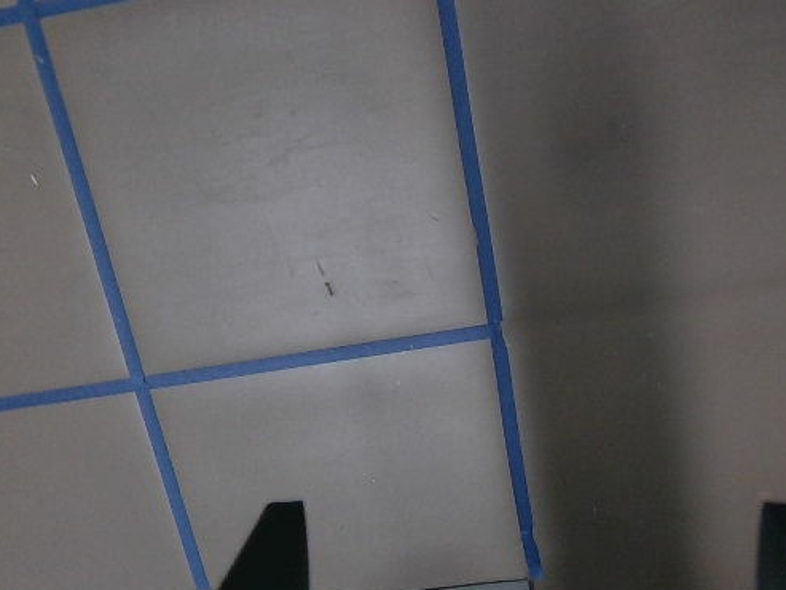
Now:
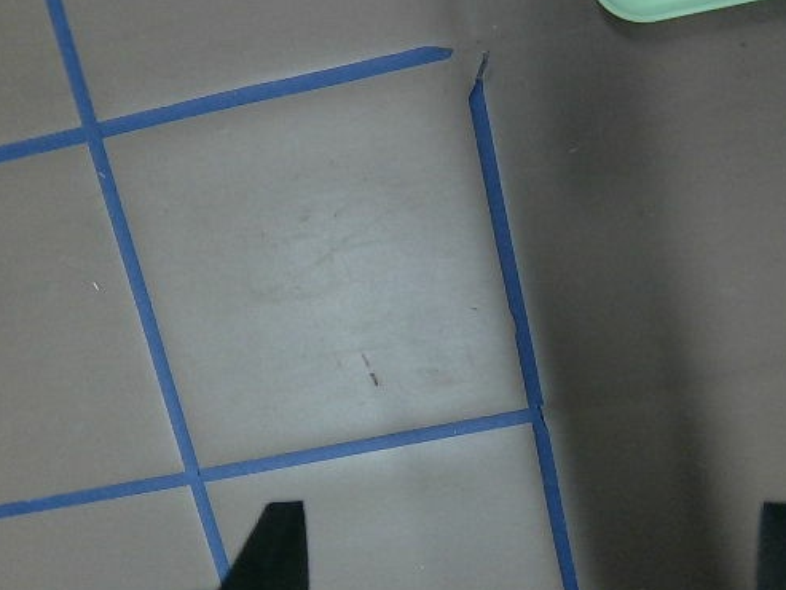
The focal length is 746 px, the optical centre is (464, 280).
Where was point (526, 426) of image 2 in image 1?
[485, 342]
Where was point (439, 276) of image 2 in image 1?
[399, 183]
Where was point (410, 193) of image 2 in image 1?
[370, 92]
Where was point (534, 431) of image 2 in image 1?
[493, 347]
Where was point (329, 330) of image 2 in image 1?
[282, 236]
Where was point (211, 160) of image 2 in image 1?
[157, 47]
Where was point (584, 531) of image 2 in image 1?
[539, 450]
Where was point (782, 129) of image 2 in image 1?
[762, 40]
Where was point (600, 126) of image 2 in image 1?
[573, 28]
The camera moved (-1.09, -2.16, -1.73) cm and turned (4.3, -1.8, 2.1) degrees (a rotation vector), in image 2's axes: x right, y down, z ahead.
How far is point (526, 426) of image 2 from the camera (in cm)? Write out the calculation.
In image 1: (485, 342)
Lens distortion: small
Without the rotation = (485, 342) rotated by (-4.3, 1.8, -2.1) degrees = (512, 398)
Disparity in y = 398 − 426 = -28 px
Pixels from centre = 398 − 280 = 118 px
Depth = (focal length × move down − pixels from centre × move ahead) / disparity = (746 × (-2.16) − 118 × (-1.73)) / (-28) = (-1611.36 − (-204.14)) / (-28) = -1407.22 / (-28) = 50.3 cm
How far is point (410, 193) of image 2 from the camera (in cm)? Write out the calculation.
In image 1: (370, 92)
Lens distortion: small
Without the rotation = (370, 92) rotated by (-4.3, 1.8, -2.1) degrees = (389, 154)
Disparity in y = 154 − 193 = -39 px
Pixels from centre = 154 − 280 = -126 px
Depth = (focal length × move down − pixels from centre × move ahead) / disparity = (746 × (-2.16) − (-126) × (-1.73)) / (-39) = (-1611.36 − 217.98) / (-39) = -1829.34 / (-39) = 46.9 cm
